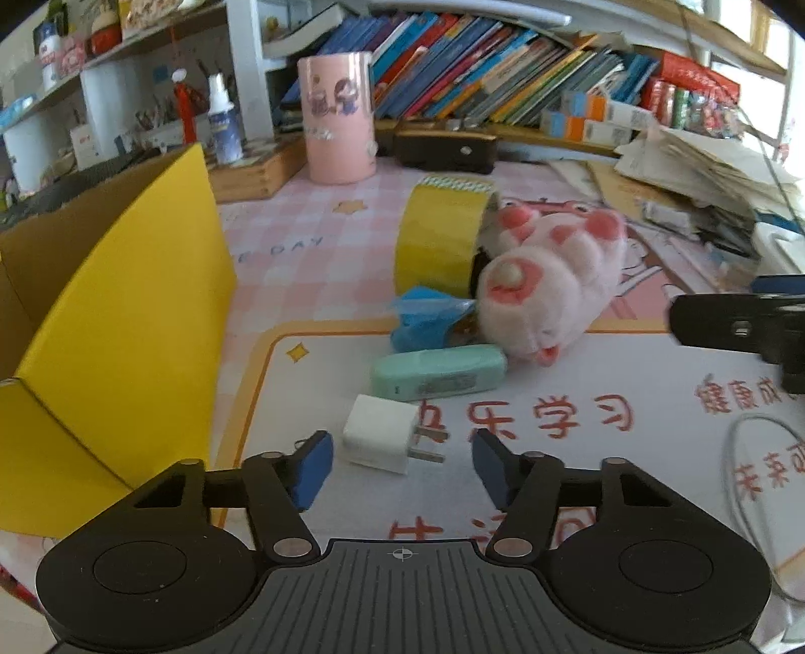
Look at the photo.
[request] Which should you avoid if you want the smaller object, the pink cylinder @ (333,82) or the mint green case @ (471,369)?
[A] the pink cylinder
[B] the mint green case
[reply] A
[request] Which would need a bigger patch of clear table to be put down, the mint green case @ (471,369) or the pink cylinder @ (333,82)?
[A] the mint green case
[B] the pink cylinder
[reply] B
